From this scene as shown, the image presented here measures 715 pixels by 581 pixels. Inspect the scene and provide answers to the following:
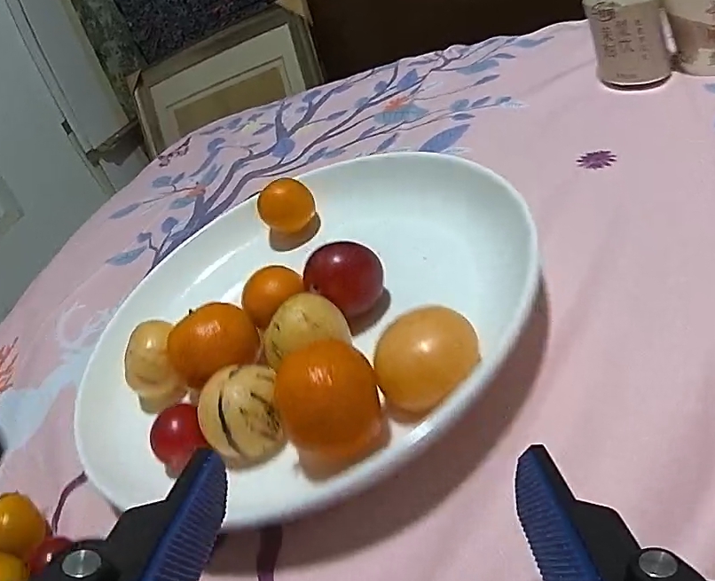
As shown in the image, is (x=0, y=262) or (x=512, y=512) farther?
(x=0, y=262)

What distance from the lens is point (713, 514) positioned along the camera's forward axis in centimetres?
12.6

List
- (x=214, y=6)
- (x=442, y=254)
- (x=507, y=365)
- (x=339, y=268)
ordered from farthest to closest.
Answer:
(x=214, y=6) > (x=442, y=254) > (x=339, y=268) > (x=507, y=365)

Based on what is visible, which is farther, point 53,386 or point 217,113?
point 217,113

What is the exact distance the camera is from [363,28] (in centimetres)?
129.6

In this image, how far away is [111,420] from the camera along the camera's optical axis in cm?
26.8

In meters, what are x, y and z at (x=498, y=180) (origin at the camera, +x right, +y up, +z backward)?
(0.071, 0.057, -0.269)

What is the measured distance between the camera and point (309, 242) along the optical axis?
1.153ft

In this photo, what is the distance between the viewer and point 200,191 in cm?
55.4

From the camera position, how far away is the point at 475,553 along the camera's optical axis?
0.163m

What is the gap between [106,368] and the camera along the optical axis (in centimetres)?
29.9

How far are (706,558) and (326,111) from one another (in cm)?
56.9

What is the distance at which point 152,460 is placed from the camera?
0.248m

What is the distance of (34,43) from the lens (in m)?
1.300

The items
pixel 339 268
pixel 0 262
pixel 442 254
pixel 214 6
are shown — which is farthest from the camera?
pixel 214 6

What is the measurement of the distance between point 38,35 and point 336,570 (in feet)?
5.632

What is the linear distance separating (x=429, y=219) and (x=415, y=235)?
0.012 meters

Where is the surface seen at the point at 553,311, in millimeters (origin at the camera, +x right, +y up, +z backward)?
(89, -9, -237)

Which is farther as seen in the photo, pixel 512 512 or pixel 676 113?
pixel 676 113

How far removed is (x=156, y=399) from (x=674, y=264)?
27.5cm

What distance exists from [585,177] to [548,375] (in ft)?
0.524

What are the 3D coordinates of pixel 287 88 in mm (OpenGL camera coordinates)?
(-189, 545, -1395)

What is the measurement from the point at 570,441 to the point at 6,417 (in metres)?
0.387
